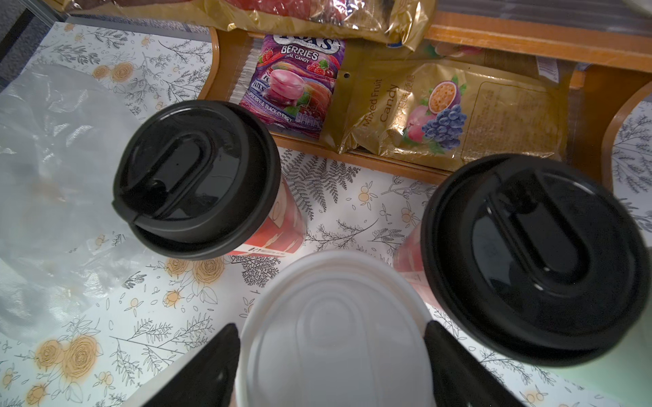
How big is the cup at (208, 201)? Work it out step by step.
Real size ≈ 8.0 cm
Edges: (205, 100), (211, 258)
Size in pixels = √((211 - 205)² + (258 - 100)²) = 158 px
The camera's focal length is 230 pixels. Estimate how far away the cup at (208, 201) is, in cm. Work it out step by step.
Distance from the camera = focal length × real size / size in pixels = 230 × 8.0 / 158 = 11.6 cm
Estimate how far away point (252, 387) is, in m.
0.079
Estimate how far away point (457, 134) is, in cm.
24.8
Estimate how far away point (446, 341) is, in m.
0.082
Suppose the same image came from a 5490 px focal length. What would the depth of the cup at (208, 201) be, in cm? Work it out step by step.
Distance from the camera = focal length × real size / size in pixels = 5490 × 8.0 / 158 = 278.0 cm
